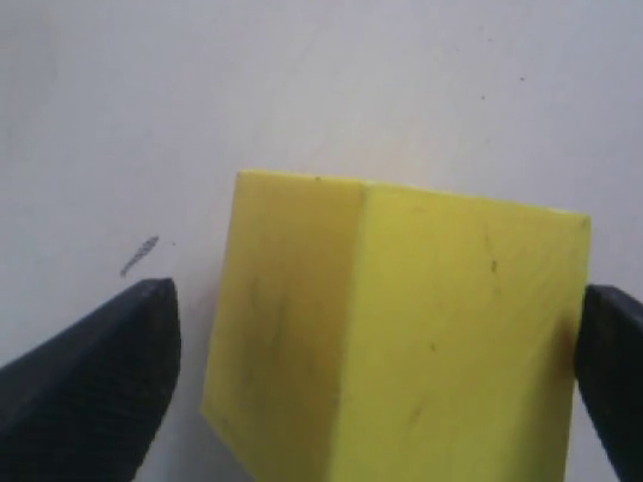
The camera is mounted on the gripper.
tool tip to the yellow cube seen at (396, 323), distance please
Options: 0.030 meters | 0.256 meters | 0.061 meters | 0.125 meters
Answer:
0.030 meters
